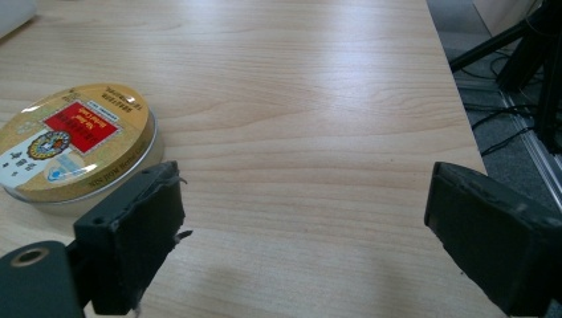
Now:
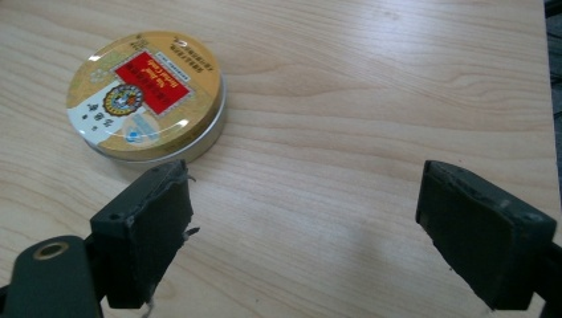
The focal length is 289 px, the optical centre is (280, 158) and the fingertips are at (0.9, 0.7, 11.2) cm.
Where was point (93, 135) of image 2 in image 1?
[12, 180]
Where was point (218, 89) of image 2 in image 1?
[146, 123]
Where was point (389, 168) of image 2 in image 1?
[325, 177]
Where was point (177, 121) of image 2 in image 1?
[103, 156]
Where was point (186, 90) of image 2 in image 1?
[114, 128]
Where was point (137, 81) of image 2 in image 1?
[65, 127]
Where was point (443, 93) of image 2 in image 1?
[367, 107]
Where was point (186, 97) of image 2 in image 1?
[114, 134]
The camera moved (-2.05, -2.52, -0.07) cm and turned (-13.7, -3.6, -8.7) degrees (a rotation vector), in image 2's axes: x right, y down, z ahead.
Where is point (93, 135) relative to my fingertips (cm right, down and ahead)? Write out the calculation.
Same point in image 1: (12, 180)
Lens distortion: small
Corrected for the turn = (12, 180) rotated by (13.7, 3.6, 8.7) degrees = (42, 73)
Shift in y = 73 - 135 = -62 px
Pixels from centre = 73 - 158 = -85 px
Depth = (focal length * move down - pixels from centre * move ahead) / shift = (289 * (-2.52) - (-85) * (-0.07)) / (-62) = (-728.28 - 5.95) / (-62) = -734.23 / (-62) = 11.8 cm
Right of the camera = (x - centre x) * depth / focal length = (93 - 280) * 11.8 / 289 = -7.6 cm
Down from the camera = (y - centre y) * depth / focal length = (135 - 158) * 11.8 / 289 = -0.9 cm
From the fingertips = (right, down, depth) - fingertips = (-7.6, -0.9, 11.8) - (0.9, 0.7, 11.2) = (-8.5, -1.6, 0.6) cm
Would closing now pinch that exact spot? no
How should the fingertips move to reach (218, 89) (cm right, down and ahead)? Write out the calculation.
Same point in image 1: (146, 123)
Lens distortion: small
Corrected for the turn = (146, 123) rotated by (13.7, 3.6, 8.7) degrees = (172, 32)
Shift in y = 32 - 89 = -57 px
Pixels from centre = 32 - 158 = -126 px
Depth = (focal length * move down - pixels from centre * move ahead) / shift = (289 * (-2.52) - (-126) * (-0.07)) / (-57) = (-728.28 - 8.82) / (-57) = -737.1 / (-57) = 12.9 cm
Right of the camera = (x - centre x) * depth / focal length = (218 - 280) * 12.9 / 289 = -2.8 cm
Down from the camera = (y - centre y) * depth / focal length = (89 - 158) * 12.9 / 289 = -3.1 cm
From the fingertips = (right, down, depth) - fingertips = (-2.8, -3.1, 12.9) - (0.9, 0.7, 11.2) = (-3.7, -3.8, 1.7) cm
Would closing now pinch that exact spot? no
